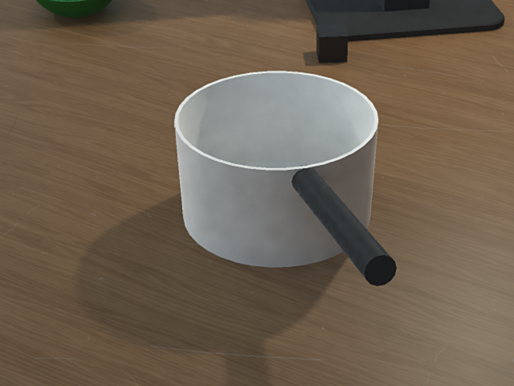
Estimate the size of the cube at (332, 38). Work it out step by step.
True size ≈ 4.3 cm
Edge pixels: (332, 24), (332, 62)
Size in the image = 62 - 24 = 38 px
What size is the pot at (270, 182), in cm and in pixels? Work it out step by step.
True size ≈ 16.2 cm
Edge pixels: (180, 191), (373, 173)
Size in the image = √((373 - 180)² + (191 - 173)²) = 194 px
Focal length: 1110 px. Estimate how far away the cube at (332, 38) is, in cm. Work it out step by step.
Distance from the camera = focal length × true size / size in the image = 1110 × 4.3 / 38 = 125.6 cm
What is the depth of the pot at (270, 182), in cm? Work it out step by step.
Distance from the camera = focal length × true size / size in the image = 1110 × 16.2 / 194 = 92.7 cm
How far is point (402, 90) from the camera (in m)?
1.165
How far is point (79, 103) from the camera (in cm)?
115.1
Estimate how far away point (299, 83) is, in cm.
99.5
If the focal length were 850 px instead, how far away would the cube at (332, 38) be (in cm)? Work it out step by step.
Distance from the camera = focal length × true size / size in the image = 850 × 4.3 / 38 = 96.2 cm
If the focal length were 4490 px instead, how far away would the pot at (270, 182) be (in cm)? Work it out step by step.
Distance from the camera = focal length × true size / size in the image = 4490 × 16.2 / 194 = 374.9 cm
